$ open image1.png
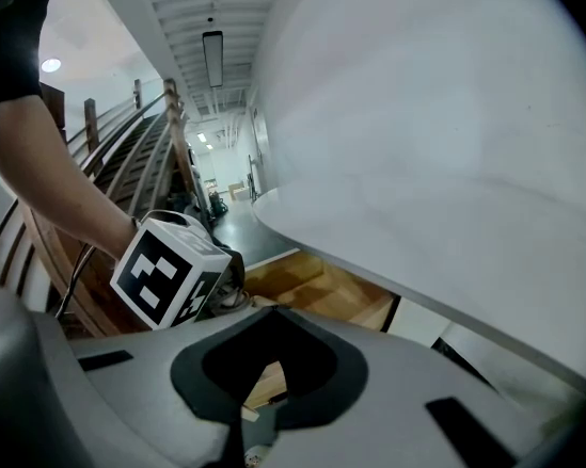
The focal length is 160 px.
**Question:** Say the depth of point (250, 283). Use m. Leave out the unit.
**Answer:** 0.320

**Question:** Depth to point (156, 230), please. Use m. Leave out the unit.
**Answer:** 0.095

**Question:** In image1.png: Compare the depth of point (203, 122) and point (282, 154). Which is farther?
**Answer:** point (203, 122)

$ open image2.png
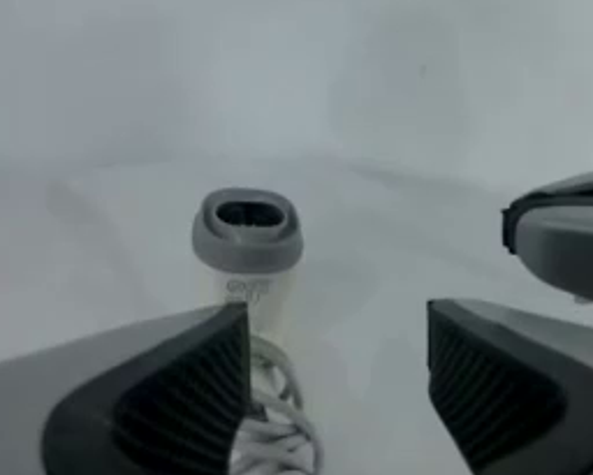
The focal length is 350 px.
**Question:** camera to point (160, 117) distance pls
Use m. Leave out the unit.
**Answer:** 0.687

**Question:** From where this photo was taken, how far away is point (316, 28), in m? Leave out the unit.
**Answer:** 0.555

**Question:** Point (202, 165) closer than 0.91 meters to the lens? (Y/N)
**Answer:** Y

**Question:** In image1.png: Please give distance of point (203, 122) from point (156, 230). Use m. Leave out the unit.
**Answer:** 4.882

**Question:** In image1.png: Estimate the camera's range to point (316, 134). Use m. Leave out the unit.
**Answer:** 1.159

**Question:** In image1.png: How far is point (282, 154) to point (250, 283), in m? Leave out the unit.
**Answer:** 2.096

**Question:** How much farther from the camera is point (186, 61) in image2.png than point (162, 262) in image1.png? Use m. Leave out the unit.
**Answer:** 0.528

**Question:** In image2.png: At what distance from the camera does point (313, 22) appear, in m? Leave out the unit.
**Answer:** 0.549

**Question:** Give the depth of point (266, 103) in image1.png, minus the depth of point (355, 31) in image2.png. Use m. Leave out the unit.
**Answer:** 1.420

